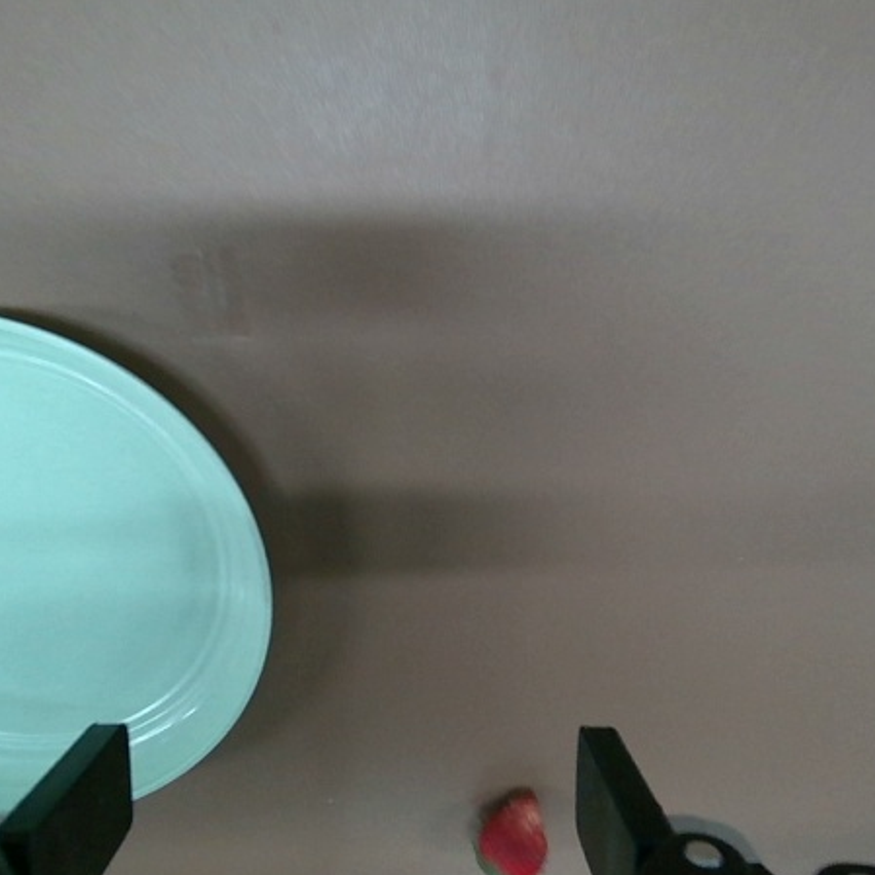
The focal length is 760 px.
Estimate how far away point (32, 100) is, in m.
0.225
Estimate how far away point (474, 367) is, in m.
0.260
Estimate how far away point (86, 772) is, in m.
0.129
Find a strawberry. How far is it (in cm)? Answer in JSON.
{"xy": [511, 846], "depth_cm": 31.0}
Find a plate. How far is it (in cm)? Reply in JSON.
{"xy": [18, 554], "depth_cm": 27.2}
